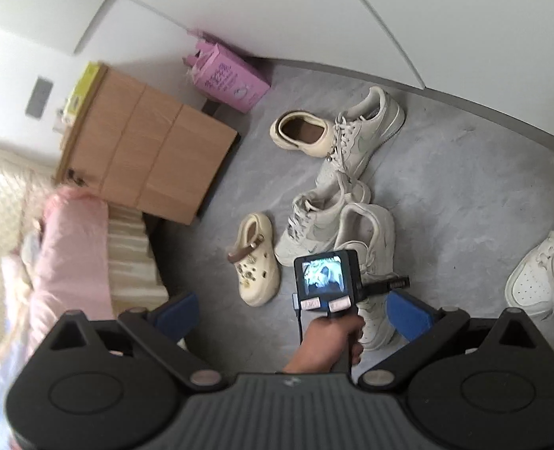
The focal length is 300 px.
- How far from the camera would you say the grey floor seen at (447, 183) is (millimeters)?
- I'd estimate 496 millimeters.
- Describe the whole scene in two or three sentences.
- Several pale shoes, including white lace-up sneakers and beige clogs, are scattered on a smooth grey floor. A brown box-like piece, a pink bag-like item and some pink fabric are towards the left, with white panels at the top right. A hand holding a small black device with a lit screen is near the middle, and black gripper jaws with blue tips reach in from the bottom.
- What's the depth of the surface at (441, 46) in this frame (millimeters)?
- 307 millimeters from the camera.
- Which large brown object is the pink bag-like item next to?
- A brown box-like piece
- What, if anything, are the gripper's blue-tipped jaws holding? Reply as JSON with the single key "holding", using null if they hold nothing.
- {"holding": null}
